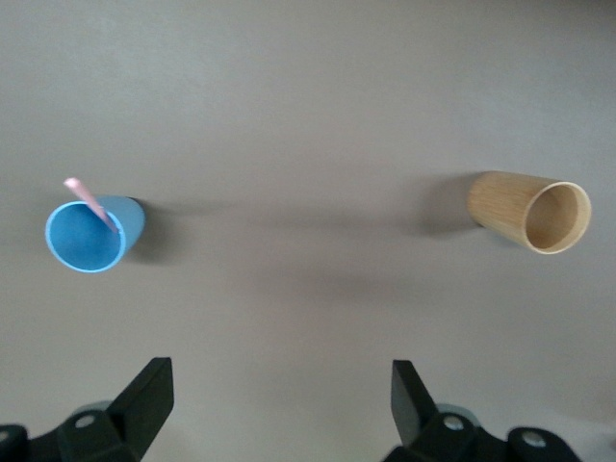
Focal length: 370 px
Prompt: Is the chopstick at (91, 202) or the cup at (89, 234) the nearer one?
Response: the chopstick

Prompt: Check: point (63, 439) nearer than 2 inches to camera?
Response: no

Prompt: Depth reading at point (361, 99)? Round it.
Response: 19 inches

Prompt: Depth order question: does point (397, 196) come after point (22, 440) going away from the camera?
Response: yes

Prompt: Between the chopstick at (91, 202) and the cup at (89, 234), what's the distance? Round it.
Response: 4 inches

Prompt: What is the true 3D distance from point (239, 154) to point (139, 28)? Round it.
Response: 7 inches

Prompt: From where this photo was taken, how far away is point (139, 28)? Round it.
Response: 17 inches

